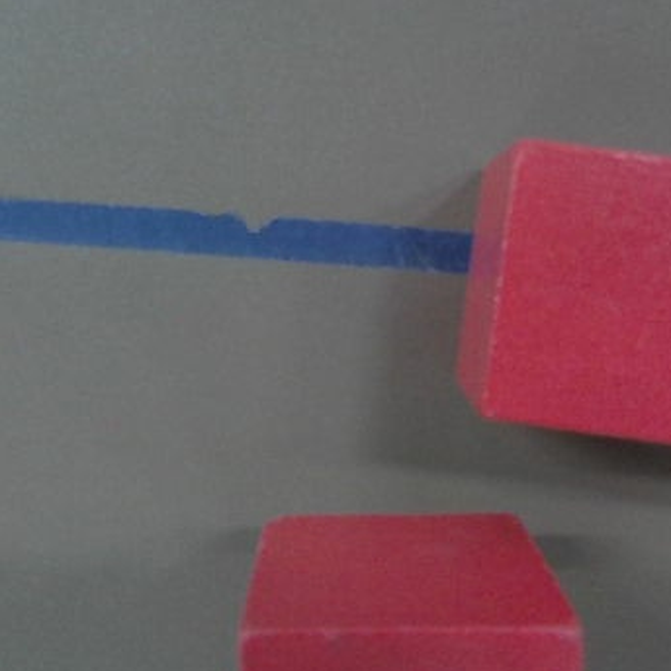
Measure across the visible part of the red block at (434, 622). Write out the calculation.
True span ≈ 5.0 cm
Opposite edges: (243, 622), (576, 622)
Span in the image = 576 − 243 = 333 px
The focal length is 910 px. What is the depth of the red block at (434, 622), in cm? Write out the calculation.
Depth = focal length × true span ÷ span in the image = 910 × 5.0 ÷ 333 = 13.7 cm
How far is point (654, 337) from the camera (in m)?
0.159
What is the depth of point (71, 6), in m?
0.210
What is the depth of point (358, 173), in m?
0.210
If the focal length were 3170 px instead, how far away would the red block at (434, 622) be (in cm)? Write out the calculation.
Depth = focal length × true span ÷ span in the image = 3170 × 5.0 ÷ 333 = 47.6 cm
